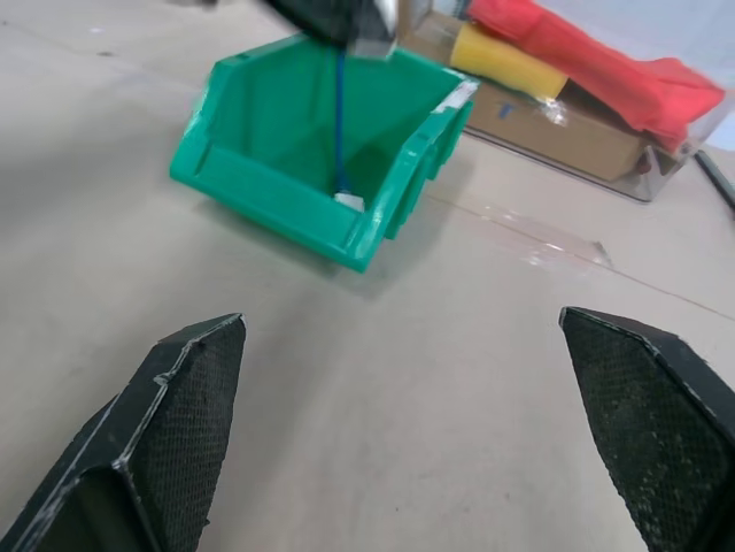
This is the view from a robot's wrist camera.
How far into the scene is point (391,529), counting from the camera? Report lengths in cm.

16.0 centimetres

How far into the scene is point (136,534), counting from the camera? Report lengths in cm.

6.0 centimetres

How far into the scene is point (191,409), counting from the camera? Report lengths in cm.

7.2 centimetres

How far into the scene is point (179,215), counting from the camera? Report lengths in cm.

24.5 centimetres

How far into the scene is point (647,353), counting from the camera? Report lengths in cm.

7.2 centimetres

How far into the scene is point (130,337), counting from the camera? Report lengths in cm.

19.0 centimetres

